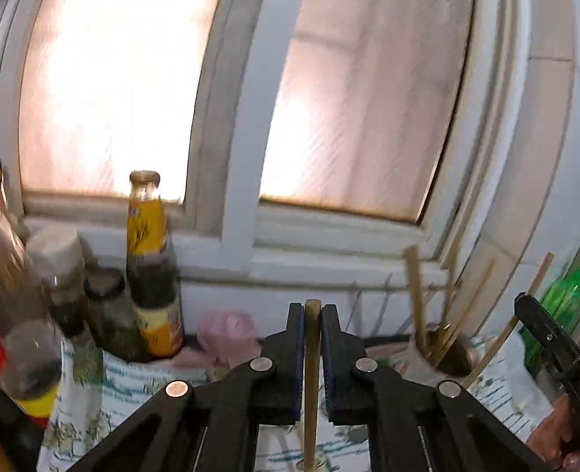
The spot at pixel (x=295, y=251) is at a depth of 390 mm.
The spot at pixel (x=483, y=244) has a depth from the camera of 372 mm.
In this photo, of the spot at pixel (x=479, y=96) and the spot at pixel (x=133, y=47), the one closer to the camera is the spot at pixel (x=133, y=47).
